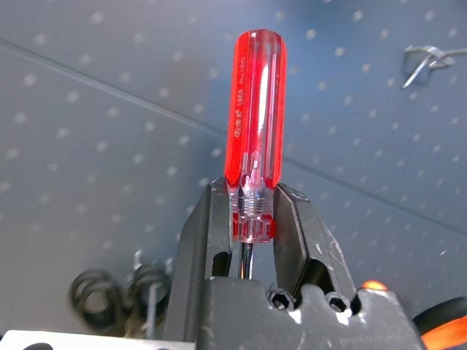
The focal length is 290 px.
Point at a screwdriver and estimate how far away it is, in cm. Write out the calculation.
Pixel: (255, 131)
Endpoints: (226, 152), (281, 155)
Size in pixels = √((281 - 226)² + (155 - 152)²) = 55 px
True size ≈ 2.4 cm
Distance = focal length · true size / size in pixels = 290 · 2.4 / 55 = 12.7 cm
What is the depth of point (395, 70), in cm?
21.5
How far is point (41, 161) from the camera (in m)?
0.188
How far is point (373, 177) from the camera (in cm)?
24.0
